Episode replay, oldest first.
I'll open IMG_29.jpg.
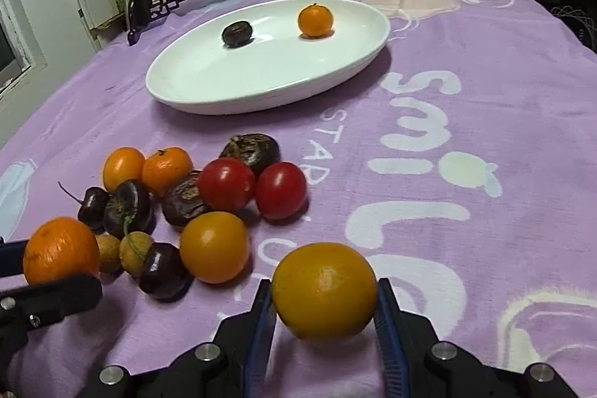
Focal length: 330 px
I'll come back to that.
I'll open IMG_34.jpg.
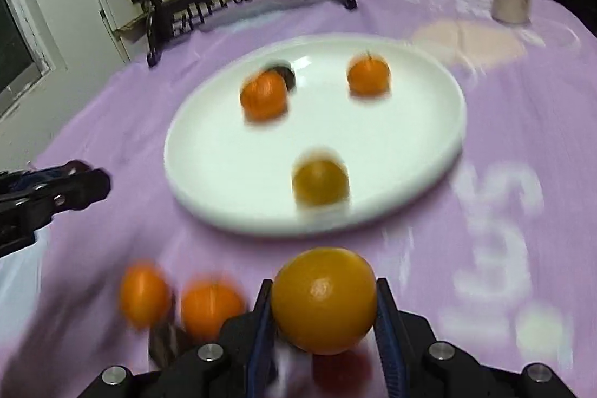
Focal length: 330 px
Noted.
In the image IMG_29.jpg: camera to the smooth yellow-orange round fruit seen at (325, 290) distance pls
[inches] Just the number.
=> 3.9
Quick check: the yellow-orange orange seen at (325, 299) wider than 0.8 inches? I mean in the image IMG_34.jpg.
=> Yes
